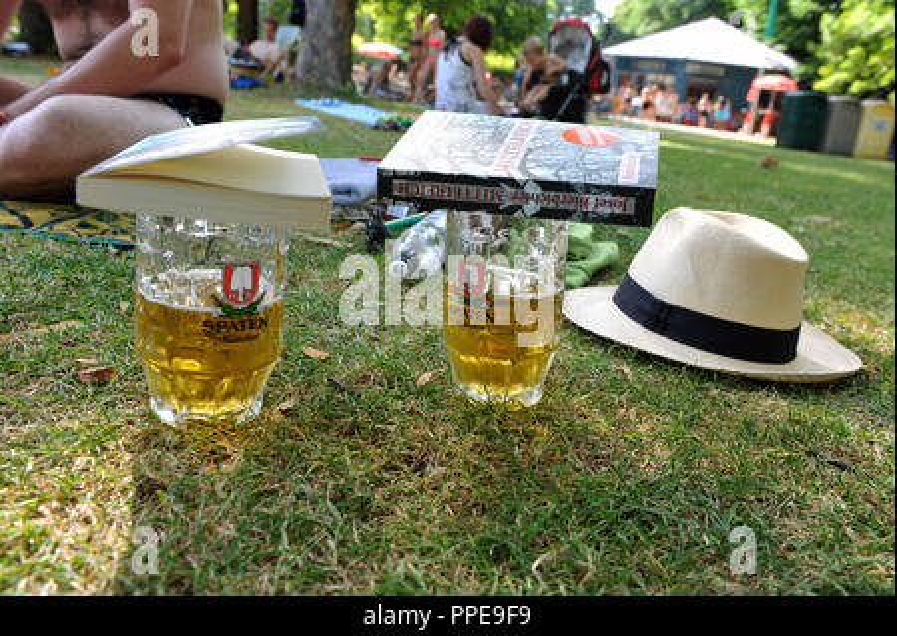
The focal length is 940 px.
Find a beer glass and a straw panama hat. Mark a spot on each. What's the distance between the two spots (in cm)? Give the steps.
Beer glass: pixel (208, 316), depth: about 69.4 cm
Straw panama hat: pixel (716, 300), depth: about 95.1 cm
Offset in the image plane: about 45.0 cm
Depth offset = 95.1 - 69.4 = 25.7 cm
Distance = sqrt(offset in the image plane^2 + depth offset^2) = sqrt(45.0^2 + 25.7^2) = 51.8 cm
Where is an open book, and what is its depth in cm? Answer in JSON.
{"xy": [216, 176], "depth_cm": 65.7}
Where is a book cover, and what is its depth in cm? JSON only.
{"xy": [523, 168], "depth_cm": 71.3}
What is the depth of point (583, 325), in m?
1.050
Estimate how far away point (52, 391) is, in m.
0.793
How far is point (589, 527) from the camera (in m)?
0.684
